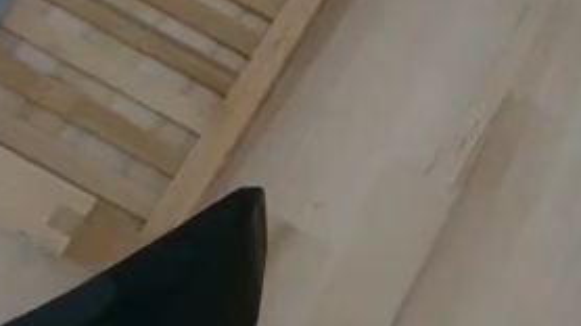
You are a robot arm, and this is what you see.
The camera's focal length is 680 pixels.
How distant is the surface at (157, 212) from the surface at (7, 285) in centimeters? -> 8.2
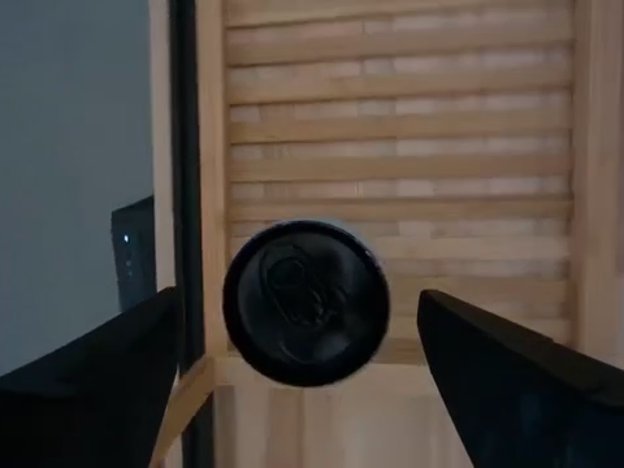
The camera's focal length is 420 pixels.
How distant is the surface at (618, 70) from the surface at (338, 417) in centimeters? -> 27.8
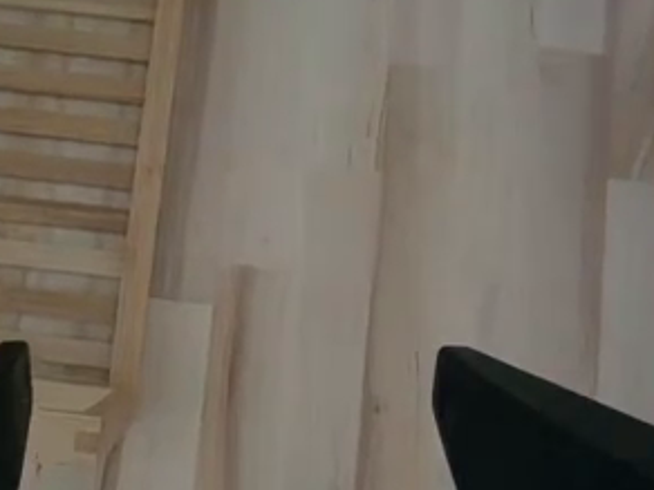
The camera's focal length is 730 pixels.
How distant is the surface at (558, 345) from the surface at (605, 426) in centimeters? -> 39.5
